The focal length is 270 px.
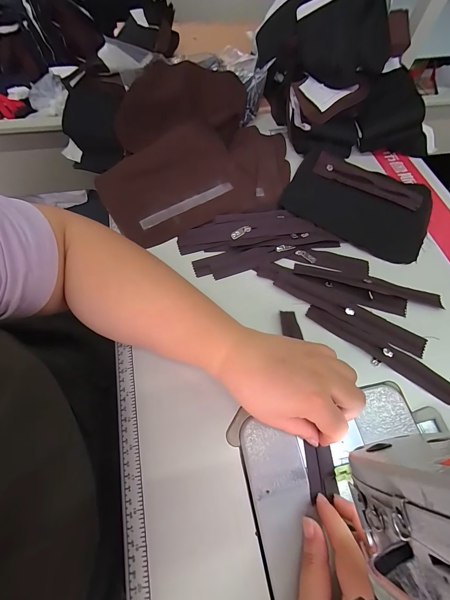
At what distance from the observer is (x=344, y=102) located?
408 mm

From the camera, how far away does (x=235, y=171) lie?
41.0cm

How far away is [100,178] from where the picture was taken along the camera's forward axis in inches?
16.07

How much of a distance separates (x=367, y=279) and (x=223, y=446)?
264 mm

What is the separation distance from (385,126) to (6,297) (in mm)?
547

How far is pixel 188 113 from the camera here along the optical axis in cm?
41.7

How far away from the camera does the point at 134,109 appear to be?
1.288ft

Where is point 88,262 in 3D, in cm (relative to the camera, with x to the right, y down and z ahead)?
(-13.2, -3.7, 25.6)

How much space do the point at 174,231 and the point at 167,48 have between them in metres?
0.40

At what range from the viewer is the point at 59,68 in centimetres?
46.8

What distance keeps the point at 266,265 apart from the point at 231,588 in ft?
1.02

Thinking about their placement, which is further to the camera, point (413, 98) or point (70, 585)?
point (413, 98)

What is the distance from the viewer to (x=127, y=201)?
1.263 feet

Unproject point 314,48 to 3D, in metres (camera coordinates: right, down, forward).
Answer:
(0.137, -0.385, 0.407)

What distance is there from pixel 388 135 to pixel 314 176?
0.437 feet

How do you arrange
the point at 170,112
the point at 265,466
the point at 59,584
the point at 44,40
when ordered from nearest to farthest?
the point at 59,584 < the point at 265,466 < the point at 170,112 < the point at 44,40

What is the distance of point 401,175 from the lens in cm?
44.3

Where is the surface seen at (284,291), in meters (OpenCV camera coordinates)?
(0.074, -0.011, 0.333)

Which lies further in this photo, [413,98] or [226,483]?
[413,98]

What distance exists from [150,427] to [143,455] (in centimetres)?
2.4

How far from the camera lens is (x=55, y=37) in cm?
59.5

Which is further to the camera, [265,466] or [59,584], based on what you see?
[265,466]

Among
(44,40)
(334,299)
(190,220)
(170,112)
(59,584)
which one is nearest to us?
(59,584)
